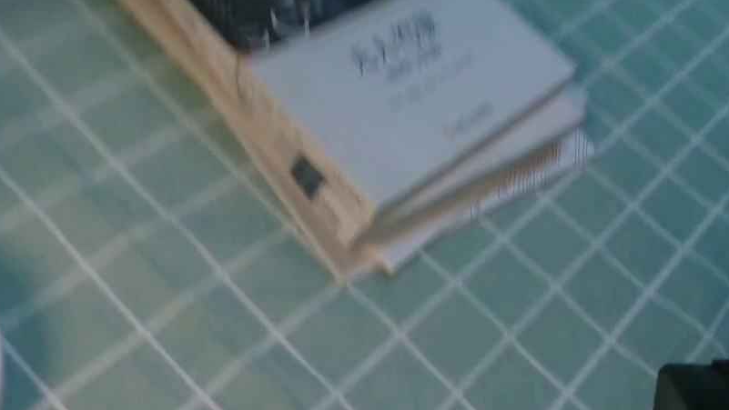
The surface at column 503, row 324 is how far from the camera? about 47.4 centimetres
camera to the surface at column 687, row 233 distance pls about 54.7 centimetres
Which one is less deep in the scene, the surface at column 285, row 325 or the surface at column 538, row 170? the surface at column 285, row 325
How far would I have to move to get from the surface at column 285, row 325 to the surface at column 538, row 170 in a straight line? about 19.8 centimetres
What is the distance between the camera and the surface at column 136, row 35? about 52.3 centimetres
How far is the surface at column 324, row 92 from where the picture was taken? about 46.7 centimetres
